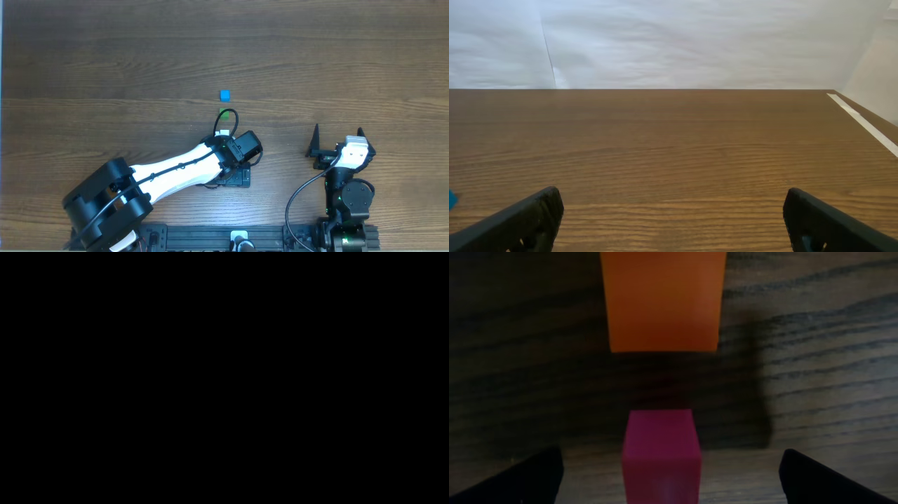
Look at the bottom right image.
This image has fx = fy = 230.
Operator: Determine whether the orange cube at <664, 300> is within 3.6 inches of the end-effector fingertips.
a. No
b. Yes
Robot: b
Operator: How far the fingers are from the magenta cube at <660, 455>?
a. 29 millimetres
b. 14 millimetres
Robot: a
